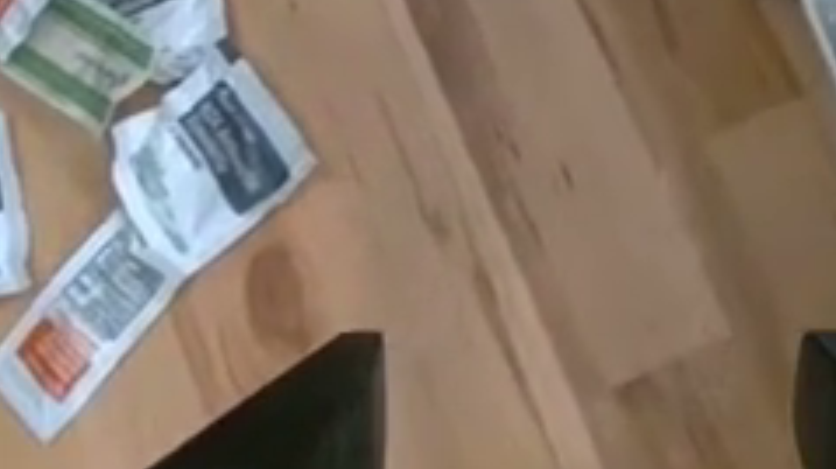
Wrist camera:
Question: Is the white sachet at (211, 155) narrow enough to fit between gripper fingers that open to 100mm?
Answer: yes

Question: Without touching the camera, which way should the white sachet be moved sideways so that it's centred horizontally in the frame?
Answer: right

